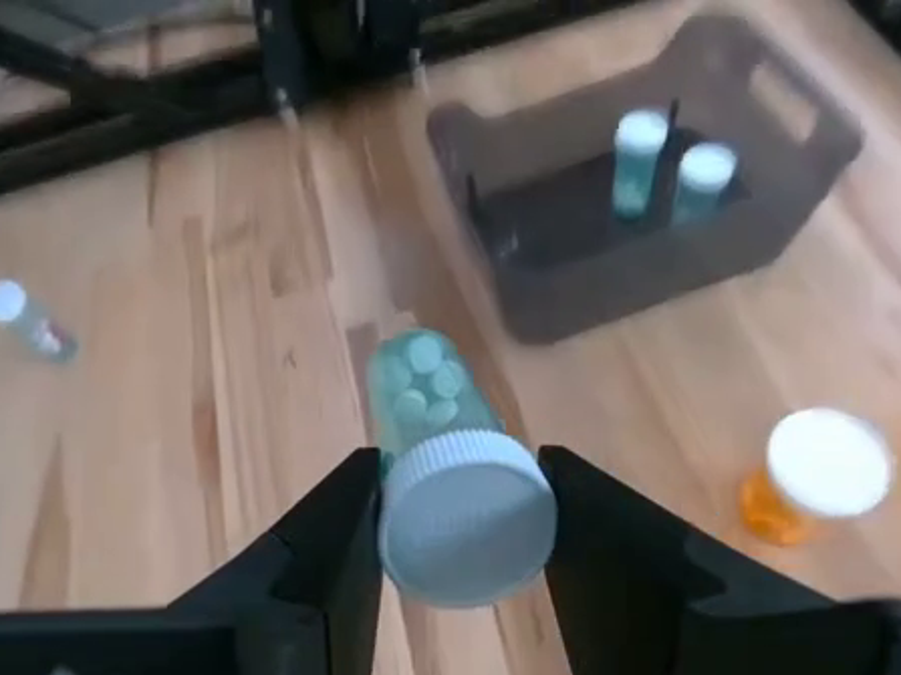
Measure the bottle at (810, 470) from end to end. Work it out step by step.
True span ≈ 7.1 cm
Opposite edges: (738, 504), (883, 438)
Span in pixels = √((883 − 738)² + (504 − 438)²) = 159 px
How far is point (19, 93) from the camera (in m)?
0.568
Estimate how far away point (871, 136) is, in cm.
40.6
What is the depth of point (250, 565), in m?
0.066
